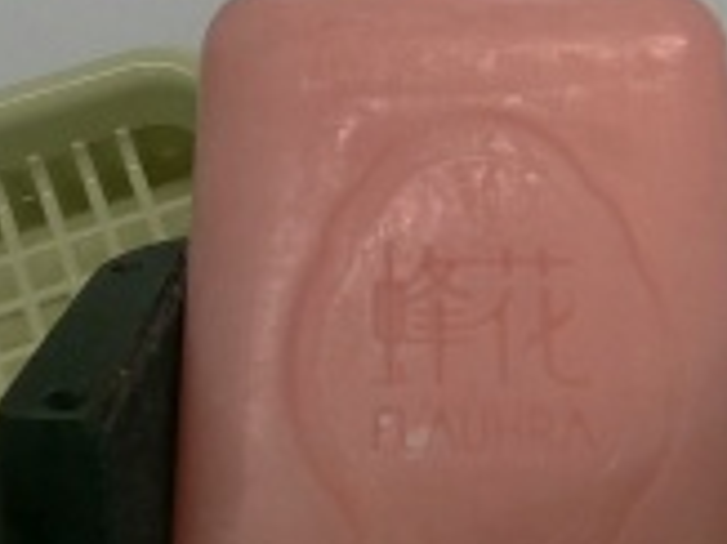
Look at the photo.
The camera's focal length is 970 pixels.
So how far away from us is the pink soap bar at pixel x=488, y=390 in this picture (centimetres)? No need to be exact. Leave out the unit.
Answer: 7
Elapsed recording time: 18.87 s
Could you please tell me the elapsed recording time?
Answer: 18.87 s
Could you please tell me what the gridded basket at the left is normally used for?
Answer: Holding or storing small items
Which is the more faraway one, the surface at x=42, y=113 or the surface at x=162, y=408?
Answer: surface at x=42, y=113
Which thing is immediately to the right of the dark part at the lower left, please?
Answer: A pink object with embossed characters
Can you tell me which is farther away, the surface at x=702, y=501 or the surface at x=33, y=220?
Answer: surface at x=33, y=220
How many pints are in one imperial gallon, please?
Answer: 8 pints
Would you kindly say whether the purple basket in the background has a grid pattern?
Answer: The basket does have a grid pattern, but it is pale green rather than purple.
